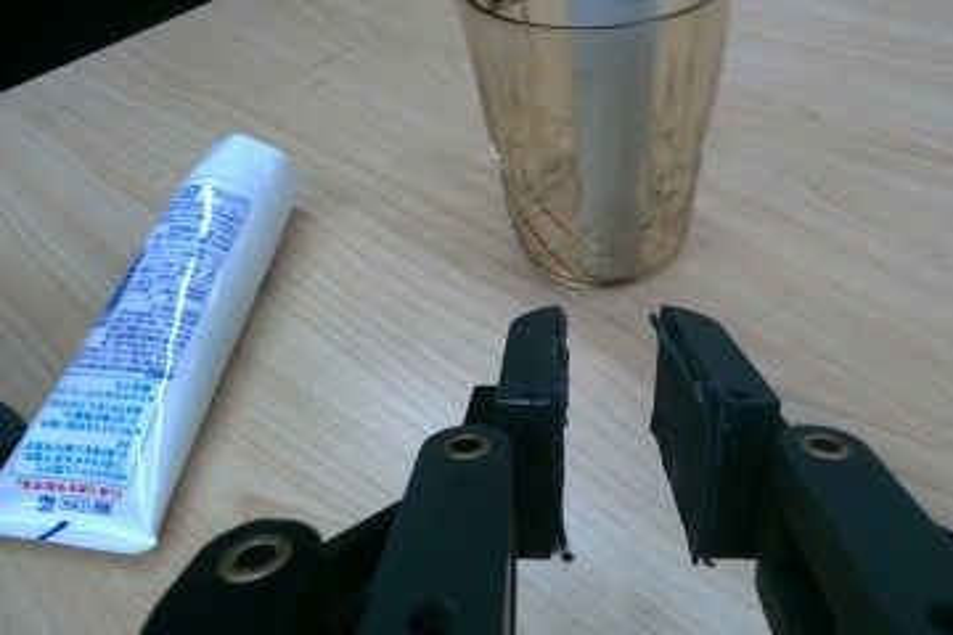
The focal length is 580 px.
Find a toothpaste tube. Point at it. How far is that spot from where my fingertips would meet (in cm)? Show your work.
Where the fingertips would meet: at (605, 350), depth ≈ 11.2 cm
Toothpaste tube: at (99, 456), depth ≈ 17.3 cm
Ahead = object depth − fingertip depth = 17.3 − 11.2 = 6.1 cm
Right of the fingertips ≈ -14.8 cm
Down from the fingertips ≈ 3.6 cm
Straight-line distance = √(ahead² + right² + down²) = √(6.1² + (-14.8)² + 3.6²) = 16.4 cm
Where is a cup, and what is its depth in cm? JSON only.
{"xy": [596, 70], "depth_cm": 14.9}
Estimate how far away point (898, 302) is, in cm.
20.7
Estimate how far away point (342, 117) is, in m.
0.31
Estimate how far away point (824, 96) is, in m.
0.29
